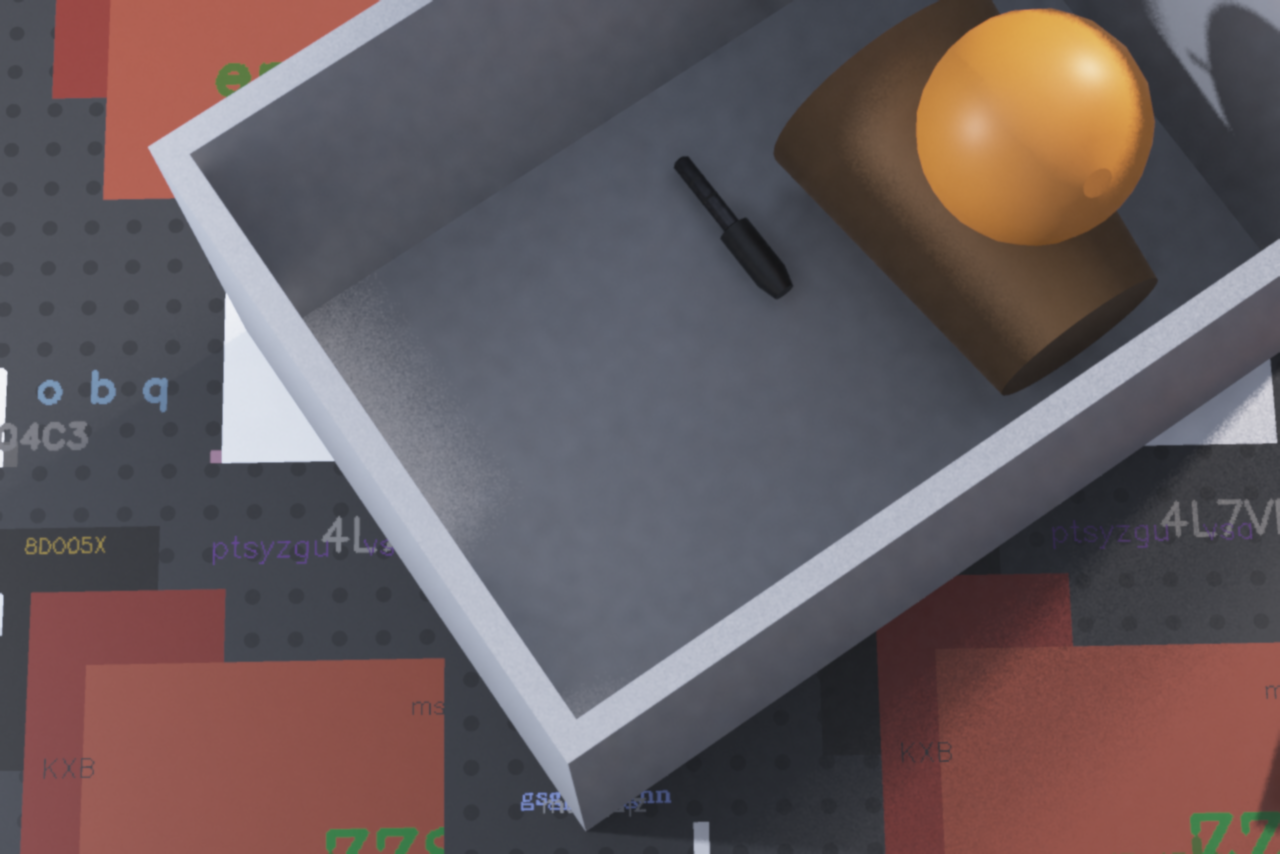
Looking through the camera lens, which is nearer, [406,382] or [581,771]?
[581,771]

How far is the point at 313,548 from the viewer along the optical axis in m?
0.83

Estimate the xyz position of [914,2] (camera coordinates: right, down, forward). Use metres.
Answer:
(0.094, -0.145, 0.877)

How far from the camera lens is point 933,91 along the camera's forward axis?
73.3 cm

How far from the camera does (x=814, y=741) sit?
0.82m

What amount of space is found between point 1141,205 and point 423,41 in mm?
270

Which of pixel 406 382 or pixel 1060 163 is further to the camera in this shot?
pixel 406 382

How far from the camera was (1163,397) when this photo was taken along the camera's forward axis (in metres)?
0.76

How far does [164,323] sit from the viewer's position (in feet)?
2.80

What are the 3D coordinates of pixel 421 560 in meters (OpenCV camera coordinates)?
(-0.060, 0.036, 0.701)

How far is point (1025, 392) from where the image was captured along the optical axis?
0.84 meters

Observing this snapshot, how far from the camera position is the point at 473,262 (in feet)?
2.80

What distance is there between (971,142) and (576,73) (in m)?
0.15

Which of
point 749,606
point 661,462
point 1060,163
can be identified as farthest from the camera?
point 661,462

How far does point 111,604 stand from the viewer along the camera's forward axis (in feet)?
2.72

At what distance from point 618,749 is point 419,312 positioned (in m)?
0.22

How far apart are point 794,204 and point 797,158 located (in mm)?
52
